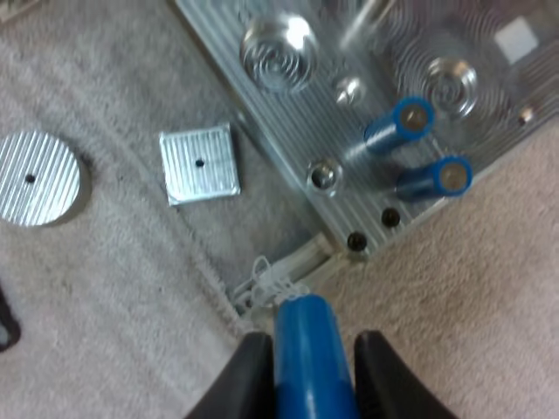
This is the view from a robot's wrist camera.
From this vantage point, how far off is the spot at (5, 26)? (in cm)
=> 30.8 cm.
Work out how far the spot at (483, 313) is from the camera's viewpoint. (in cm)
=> 34.4 cm.
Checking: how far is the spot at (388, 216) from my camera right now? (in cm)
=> 27.7 cm.
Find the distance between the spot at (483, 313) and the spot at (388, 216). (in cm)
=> 11.7 cm.
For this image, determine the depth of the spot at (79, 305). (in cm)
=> 31.0 cm.
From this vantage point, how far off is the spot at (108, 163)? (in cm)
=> 31.4 cm.
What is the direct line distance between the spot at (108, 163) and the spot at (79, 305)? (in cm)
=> 8.4 cm.
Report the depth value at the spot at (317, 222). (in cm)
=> 28.2 cm.
